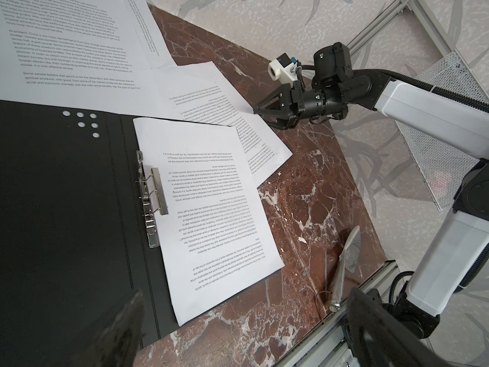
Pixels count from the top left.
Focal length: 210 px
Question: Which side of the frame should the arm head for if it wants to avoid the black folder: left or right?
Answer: Right.

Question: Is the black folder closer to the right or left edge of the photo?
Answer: Left.

